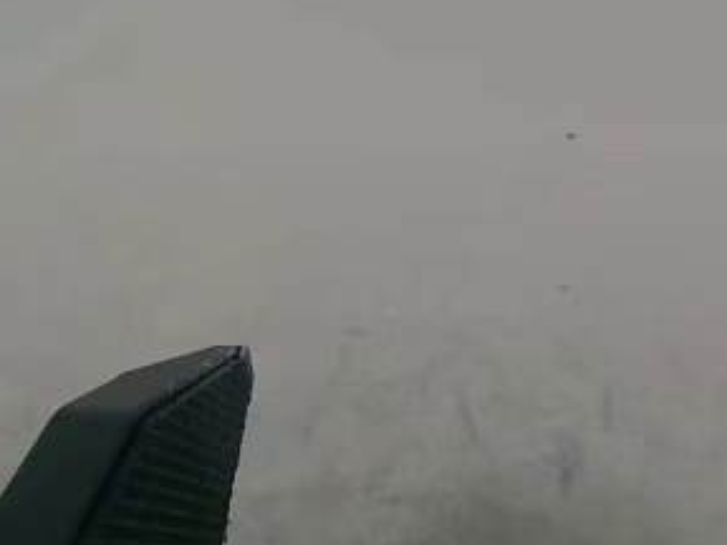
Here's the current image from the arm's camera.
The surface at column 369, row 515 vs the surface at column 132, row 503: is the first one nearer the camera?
no
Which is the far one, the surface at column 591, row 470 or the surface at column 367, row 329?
the surface at column 367, row 329
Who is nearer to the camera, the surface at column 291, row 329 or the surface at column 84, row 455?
the surface at column 84, row 455
